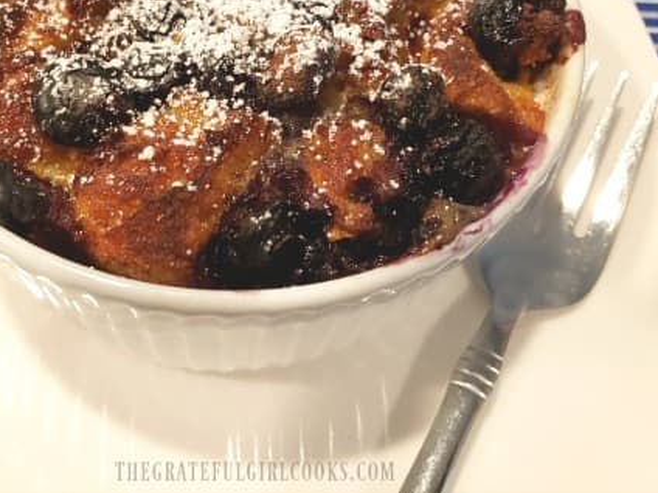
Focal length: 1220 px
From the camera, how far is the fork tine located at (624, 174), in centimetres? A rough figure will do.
roughly 26 cm
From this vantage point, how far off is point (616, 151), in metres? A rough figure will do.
roughly 0.26 m
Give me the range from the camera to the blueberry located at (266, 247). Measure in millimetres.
roughly 195 mm
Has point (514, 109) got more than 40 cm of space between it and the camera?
no
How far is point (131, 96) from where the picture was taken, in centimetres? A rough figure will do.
roughly 21 cm
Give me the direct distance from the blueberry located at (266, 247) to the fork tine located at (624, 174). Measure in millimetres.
roughly 99 mm
